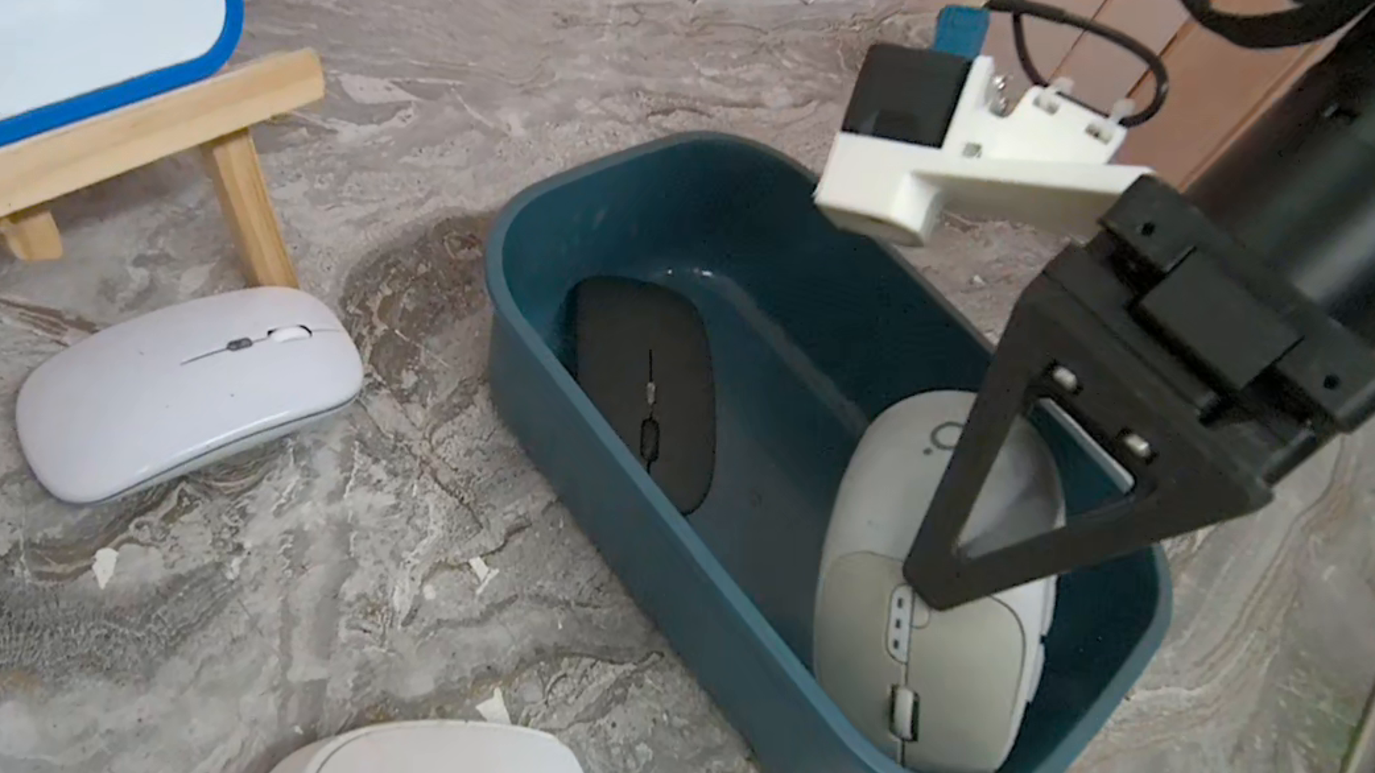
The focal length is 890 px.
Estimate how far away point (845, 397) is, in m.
0.386
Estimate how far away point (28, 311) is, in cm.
31.5
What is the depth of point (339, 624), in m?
0.284
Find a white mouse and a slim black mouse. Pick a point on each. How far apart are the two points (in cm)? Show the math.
White mouse: at (224, 372), depth ~ 29.1 cm
Slim black mouse: at (638, 327), depth ~ 35.3 cm
Gap across the image ~ 14.0 cm
Depth gap = 35.3 - 29.1 = 6.2 cm
Total distance = sqrt(gap across the image**2 + depth gap**2) = sqrt(14.0**2 + 6.2**2) = 15.3 cm
